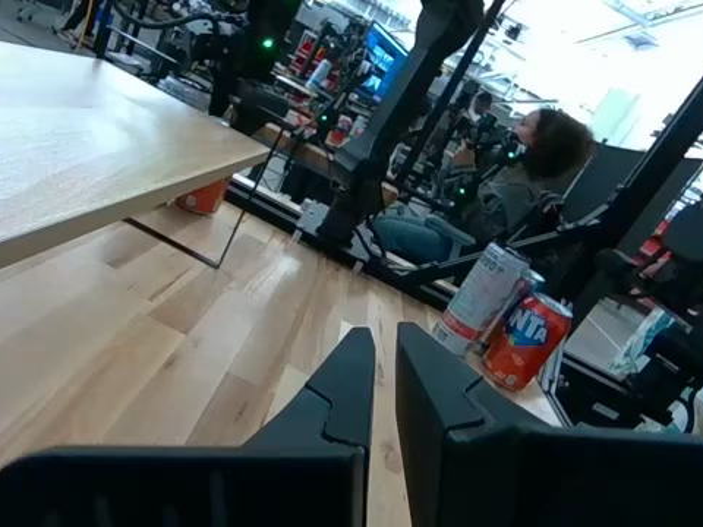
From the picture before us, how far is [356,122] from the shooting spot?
234.0 cm

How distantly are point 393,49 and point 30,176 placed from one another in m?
3.577

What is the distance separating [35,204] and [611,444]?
0.197 metres

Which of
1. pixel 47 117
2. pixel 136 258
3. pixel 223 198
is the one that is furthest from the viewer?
pixel 223 198

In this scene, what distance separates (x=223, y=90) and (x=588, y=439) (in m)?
0.577

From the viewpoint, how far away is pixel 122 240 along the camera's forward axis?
0.477 metres

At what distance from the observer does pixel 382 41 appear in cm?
338.1

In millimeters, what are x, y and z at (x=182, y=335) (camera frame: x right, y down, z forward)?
(-142, 61, 391)

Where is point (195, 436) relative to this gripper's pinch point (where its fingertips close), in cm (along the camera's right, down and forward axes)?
(-10.8, 9.4, 19.7)

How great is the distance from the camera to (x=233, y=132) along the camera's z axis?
470mm

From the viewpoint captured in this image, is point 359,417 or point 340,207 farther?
point 340,207

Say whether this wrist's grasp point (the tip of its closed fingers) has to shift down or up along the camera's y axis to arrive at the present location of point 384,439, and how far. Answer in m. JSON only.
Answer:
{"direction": "down", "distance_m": 0.131}

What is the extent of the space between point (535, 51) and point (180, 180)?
504.4cm

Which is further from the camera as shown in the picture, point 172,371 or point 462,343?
point 462,343

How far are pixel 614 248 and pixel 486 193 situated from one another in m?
1.365

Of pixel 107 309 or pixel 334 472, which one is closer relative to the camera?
pixel 334 472

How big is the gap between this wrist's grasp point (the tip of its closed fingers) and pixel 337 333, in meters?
0.428

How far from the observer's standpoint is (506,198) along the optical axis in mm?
2055

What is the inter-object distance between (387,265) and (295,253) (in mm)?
162

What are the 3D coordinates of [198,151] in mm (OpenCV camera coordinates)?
(-113, -83, 346)

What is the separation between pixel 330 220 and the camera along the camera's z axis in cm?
75.0

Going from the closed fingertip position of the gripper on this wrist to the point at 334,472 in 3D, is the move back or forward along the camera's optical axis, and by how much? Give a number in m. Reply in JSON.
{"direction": "back", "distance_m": 0.075}

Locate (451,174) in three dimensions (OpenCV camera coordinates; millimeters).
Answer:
(438, -389, 2111)

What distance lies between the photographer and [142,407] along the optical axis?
0.305 meters

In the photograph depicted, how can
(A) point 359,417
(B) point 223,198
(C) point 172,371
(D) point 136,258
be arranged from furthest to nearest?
(B) point 223,198 > (D) point 136,258 > (C) point 172,371 > (A) point 359,417

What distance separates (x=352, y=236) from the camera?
0.768 metres

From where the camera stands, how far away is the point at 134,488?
35 millimetres
